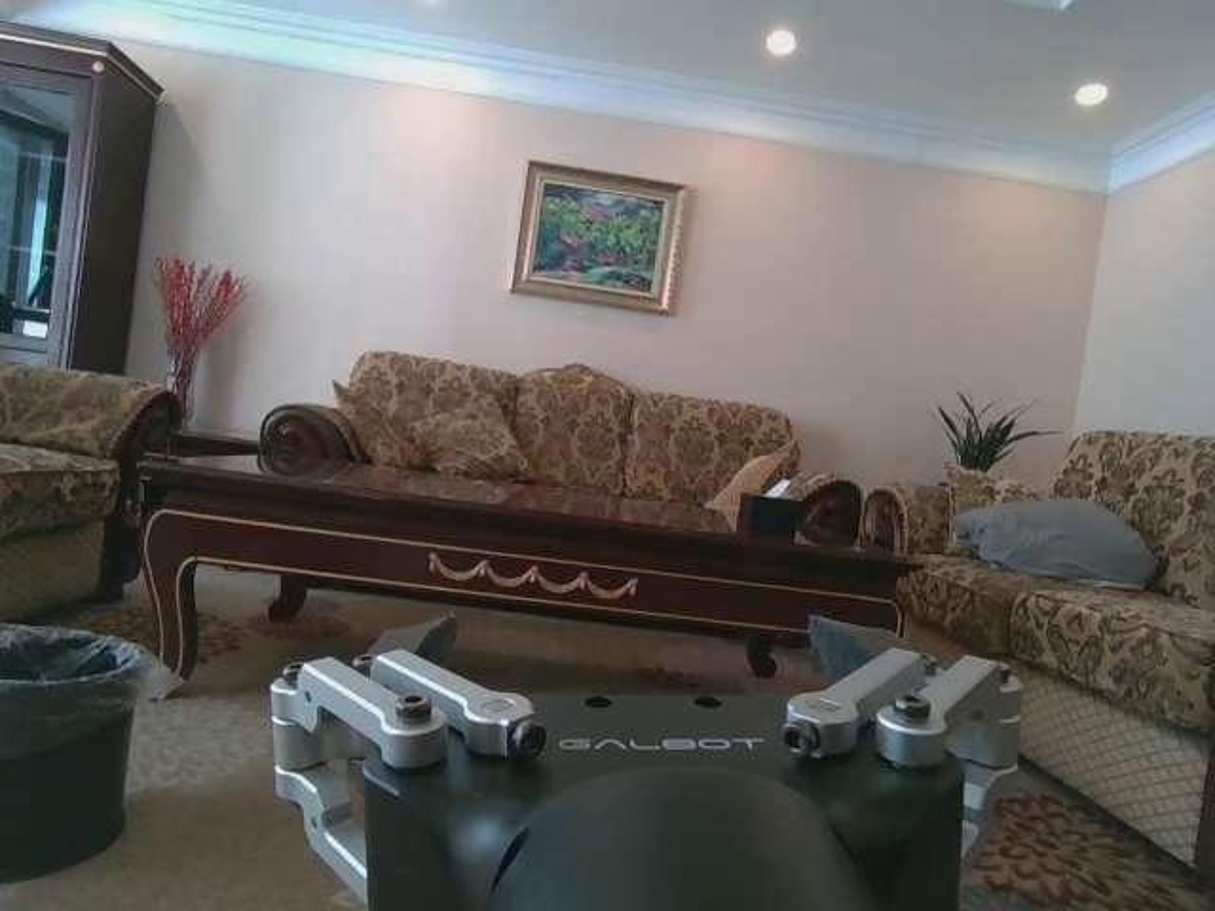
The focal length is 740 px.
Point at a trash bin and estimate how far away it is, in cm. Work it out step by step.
Position in the image: (73, 684)
Opposite edges: (88, 632), (88, 856)
Apparent size = 856 - 632 = 224 px
Real size: about 31.3 cm
Depth = focal length * real size / apparent size = 740 * 31.3 / 224 = 103.4 cm
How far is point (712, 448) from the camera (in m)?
3.289
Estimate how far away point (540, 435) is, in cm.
327.0
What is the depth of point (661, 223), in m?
3.579
